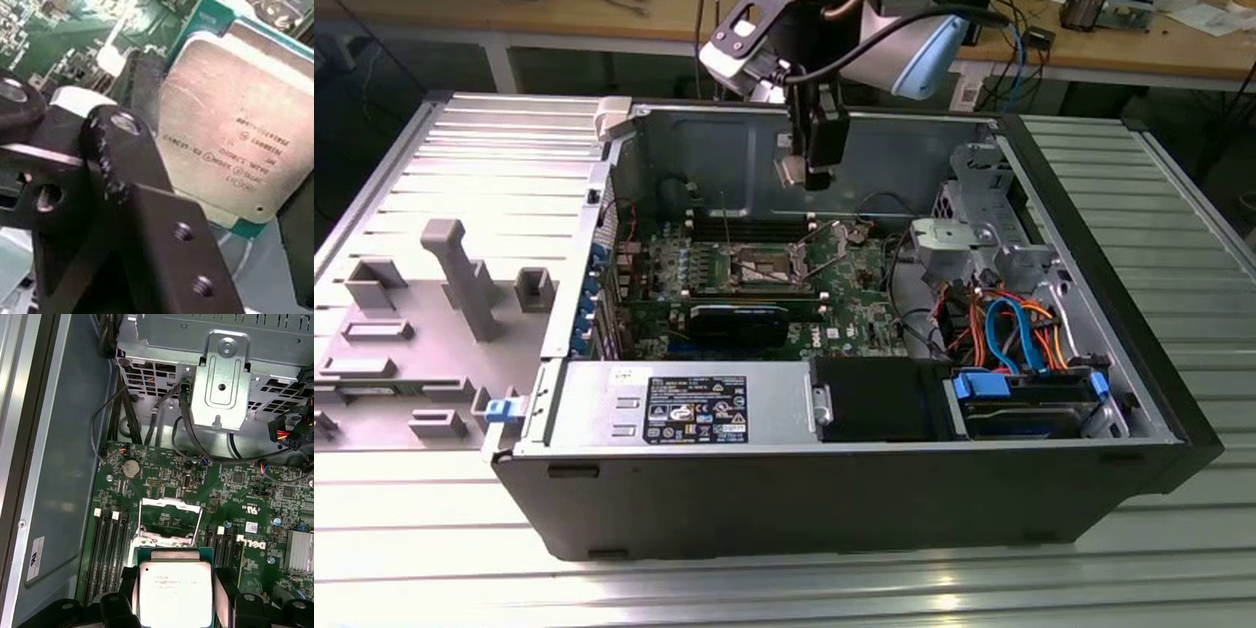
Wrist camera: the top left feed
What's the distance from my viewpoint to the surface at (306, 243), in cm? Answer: I'd estimate 14.2 cm.
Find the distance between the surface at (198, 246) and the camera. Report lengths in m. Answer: 0.086 m or so.
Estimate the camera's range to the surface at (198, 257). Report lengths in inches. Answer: 3.3 in from the camera.
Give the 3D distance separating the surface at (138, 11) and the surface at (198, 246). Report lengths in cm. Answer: I get 21.1 cm.
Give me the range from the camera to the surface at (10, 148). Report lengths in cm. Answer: 10.3 cm from the camera.
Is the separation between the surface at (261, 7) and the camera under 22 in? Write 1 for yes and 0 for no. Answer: 1
